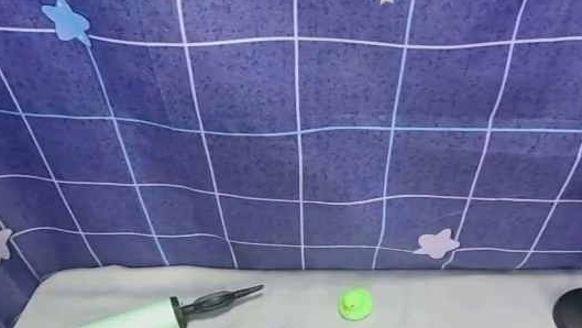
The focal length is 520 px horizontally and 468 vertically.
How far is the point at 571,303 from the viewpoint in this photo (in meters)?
0.685

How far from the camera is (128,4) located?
475 millimetres

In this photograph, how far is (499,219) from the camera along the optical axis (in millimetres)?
650

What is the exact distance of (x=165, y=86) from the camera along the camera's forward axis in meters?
0.533

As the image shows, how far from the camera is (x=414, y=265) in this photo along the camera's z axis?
0.748m

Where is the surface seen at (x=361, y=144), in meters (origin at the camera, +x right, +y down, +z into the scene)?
(0.080, -0.024, 0.591)

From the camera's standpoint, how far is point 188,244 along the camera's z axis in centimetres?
75.8

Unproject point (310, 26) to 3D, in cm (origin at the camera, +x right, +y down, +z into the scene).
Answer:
(1.9, -14.3, 50.6)

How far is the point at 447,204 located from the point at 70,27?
1.547 feet

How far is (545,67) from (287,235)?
1.242 feet

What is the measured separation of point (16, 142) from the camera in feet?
2.127

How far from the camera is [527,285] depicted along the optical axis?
73.2 centimetres

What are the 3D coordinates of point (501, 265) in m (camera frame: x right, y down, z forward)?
(0.302, 0.162, 0.730)

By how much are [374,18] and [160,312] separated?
18.99 inches

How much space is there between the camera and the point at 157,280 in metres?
0.796
